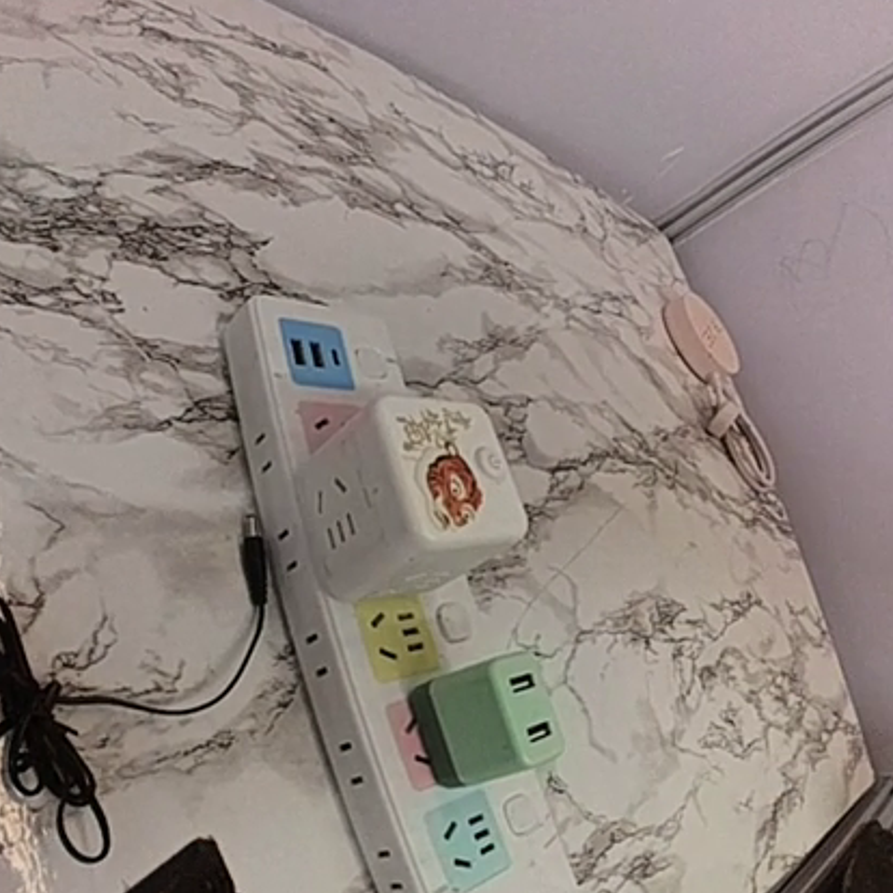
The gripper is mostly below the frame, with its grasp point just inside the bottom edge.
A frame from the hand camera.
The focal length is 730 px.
Does the TCP fall short of the white power strip located at (469, 861) after 7cm along its heading? Yes or no? Answer: Yes.
How far is it, along the gripper's heading, from the fingertips to the green plug located at (488, 725)? A rough figure will do. Answer: 12cm.
For the next grasp on the white power strip located at (469, 861), shift left or shift right? Answer: Left.
Which way should the end effector shift to line up with the green plug located at (488, 725), left or right? Answer: Left.
